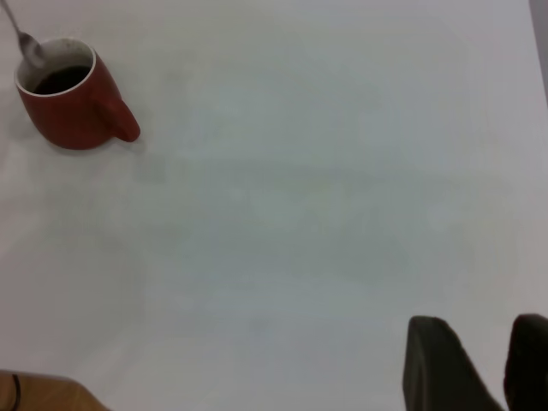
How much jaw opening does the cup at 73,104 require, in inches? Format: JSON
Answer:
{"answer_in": 3.7}
